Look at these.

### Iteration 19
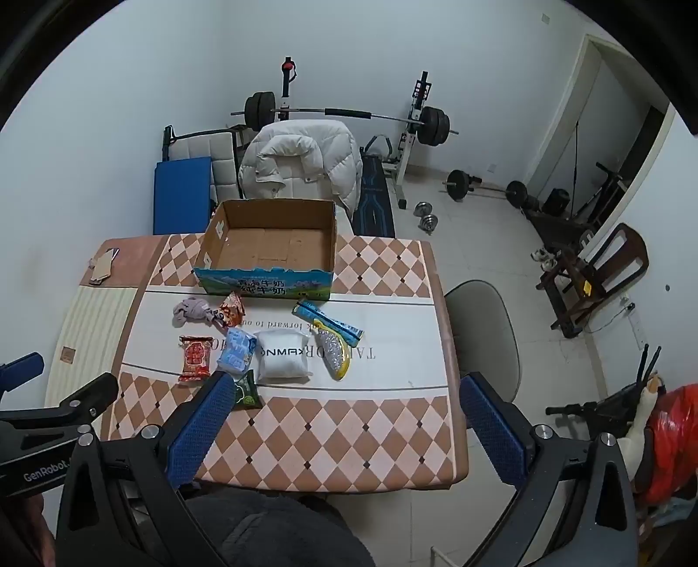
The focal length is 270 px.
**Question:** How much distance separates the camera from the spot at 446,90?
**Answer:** 159.5 cm

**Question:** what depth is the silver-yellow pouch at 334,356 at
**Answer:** 55.7 cm


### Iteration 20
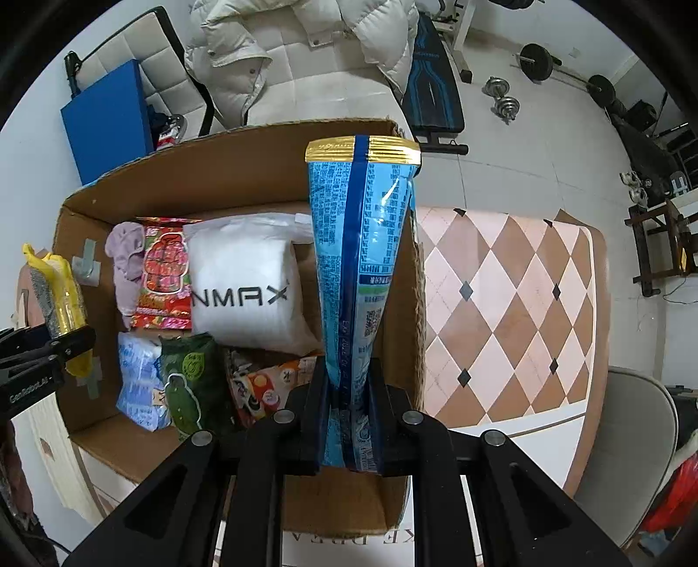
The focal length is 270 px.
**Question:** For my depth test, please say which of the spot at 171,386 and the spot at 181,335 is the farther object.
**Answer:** The spot at 181,335

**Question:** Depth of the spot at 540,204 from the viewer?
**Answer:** 93.7 cm


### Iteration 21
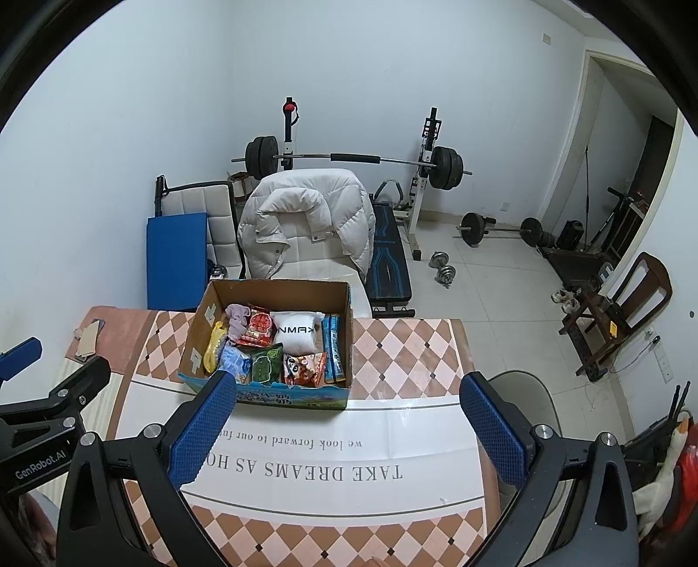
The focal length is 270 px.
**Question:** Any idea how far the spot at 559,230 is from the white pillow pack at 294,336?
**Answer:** 315.5 cm

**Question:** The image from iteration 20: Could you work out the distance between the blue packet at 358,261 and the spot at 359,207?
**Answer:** 1.5 cm

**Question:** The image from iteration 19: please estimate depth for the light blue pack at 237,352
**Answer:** 52.7 cm

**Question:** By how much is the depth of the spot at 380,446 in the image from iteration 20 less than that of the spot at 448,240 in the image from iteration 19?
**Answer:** 181.8 cm

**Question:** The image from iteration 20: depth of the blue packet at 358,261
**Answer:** 7.4 cm

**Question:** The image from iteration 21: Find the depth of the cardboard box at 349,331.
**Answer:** 52.7 cm

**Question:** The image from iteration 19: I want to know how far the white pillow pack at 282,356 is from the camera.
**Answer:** 51.7 cm

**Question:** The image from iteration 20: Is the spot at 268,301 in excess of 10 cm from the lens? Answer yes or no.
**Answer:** Yes

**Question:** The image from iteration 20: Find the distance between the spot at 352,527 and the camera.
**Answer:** 12.0 cm

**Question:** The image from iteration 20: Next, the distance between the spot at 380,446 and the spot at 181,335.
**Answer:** 22.3 cm

